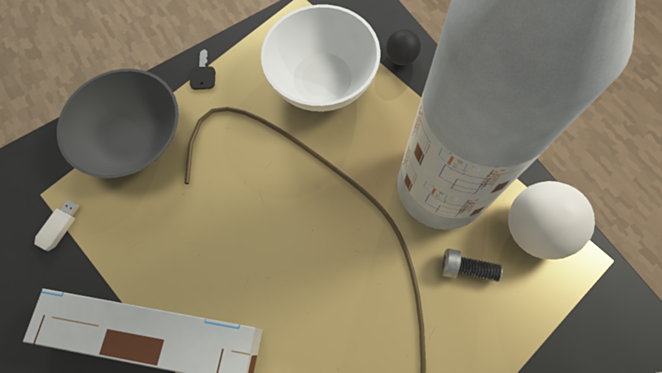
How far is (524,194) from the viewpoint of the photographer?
0.39 metres

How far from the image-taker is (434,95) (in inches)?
10.52

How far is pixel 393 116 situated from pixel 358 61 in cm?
6.9

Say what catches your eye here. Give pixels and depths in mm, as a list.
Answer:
- ball (551,220): 362 mm
- box (142,335): 368 mm
- bolt (468,266): 395 mm
- bowl (321,57): 489 mm

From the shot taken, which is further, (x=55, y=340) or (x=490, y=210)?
(x=490, y=210)

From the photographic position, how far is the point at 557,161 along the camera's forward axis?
1.15m

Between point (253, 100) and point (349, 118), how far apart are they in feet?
0.34

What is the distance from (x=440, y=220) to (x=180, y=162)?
0.26 m

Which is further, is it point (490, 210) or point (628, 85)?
point (628, 85)

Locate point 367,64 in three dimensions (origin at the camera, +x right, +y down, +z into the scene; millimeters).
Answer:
(37, -123, 463)

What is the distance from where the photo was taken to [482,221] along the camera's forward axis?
16.87 inches

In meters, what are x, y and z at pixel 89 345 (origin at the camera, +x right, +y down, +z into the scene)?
(-0.193, 0.127, 0.366)

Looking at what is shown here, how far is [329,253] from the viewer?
42.3cm

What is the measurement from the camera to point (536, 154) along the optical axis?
0.28 meters

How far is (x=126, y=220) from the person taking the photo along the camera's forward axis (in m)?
0.44

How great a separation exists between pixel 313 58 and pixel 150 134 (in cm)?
18.6

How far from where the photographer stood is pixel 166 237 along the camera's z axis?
432mm

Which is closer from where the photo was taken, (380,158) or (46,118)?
(380,158)
